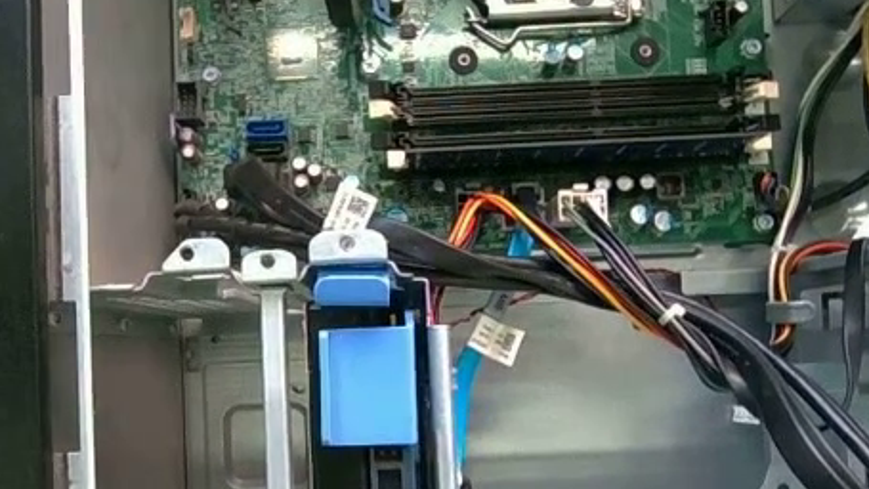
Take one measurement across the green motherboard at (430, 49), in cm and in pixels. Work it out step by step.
Physical size ~ 24.6 cm
Edges: (176, 49), (764, 49)
Size in the image = 764 - 176 = 588 px
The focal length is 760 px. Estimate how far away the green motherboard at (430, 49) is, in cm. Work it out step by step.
Distance from the camera = focal length * physical size / size in the image = 760 * 24.6 / 588 = 31.8 cm
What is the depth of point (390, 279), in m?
0.172
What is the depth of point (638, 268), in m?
0.258
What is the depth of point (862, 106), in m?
0.314
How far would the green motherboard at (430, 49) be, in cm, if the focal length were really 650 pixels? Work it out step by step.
Distance from the camera = focal length * physical size / size in the image = 650 * 24.6 / 588 = 27.2 cm
